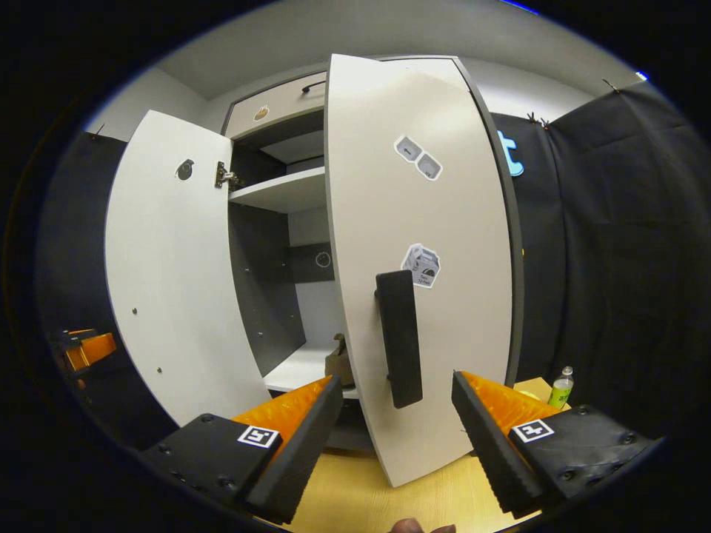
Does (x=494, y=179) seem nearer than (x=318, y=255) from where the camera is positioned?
Yes

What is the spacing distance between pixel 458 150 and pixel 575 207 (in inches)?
37.40

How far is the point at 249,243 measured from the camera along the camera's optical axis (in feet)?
1.65

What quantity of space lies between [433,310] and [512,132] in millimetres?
1195

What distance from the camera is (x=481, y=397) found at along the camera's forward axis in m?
0.09

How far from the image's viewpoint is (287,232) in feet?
2.25

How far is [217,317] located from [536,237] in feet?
3.90

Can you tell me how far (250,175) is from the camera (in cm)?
48.2

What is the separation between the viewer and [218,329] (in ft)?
1.14

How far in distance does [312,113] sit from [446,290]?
43.8 centimetres

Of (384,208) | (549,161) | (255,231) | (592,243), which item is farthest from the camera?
(549,161)

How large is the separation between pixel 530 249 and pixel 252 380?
1151 mm

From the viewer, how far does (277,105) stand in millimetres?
359

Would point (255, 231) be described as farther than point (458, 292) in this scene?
Yes

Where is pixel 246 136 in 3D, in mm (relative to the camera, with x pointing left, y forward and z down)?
(247, 401, -315)

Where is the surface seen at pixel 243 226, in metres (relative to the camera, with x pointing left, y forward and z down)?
(0.251, 0.477, -0.101)

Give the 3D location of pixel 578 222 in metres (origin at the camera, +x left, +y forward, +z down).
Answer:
(-0.996, 0.697, -0.244)

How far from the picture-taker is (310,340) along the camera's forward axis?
0.72 m

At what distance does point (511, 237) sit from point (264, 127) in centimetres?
51.7

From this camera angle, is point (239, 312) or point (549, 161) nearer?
point (239, 312)

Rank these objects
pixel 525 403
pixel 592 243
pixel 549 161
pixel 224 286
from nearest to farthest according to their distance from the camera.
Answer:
pixel 525 403 < pixel 224 286 < pixel 592 243 < pixel 549 161

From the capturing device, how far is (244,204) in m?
0.48

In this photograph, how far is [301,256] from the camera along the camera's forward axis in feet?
2.29
